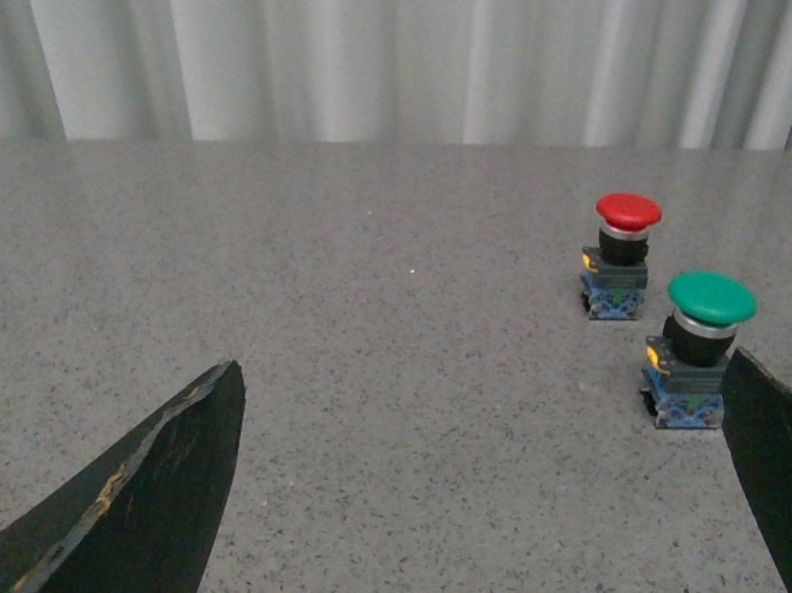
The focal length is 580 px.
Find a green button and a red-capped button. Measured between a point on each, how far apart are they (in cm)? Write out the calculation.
Green button: pixel (708, 296), depth ≈ 26.3 cm
Red-capped button: pixel (628, 212), depth ≈ 34.0 cm
Difference across the image ≈ 4.5 cm
Depth difference = 34.0 - 26.3 = 7.7 cm
Straight-line distance = √(difference across the image² + depth difference²) = √(4.5² + 7.7²) = 8.9 cm
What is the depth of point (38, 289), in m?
0.400
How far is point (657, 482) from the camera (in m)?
0.263
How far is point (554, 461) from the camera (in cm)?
27.2
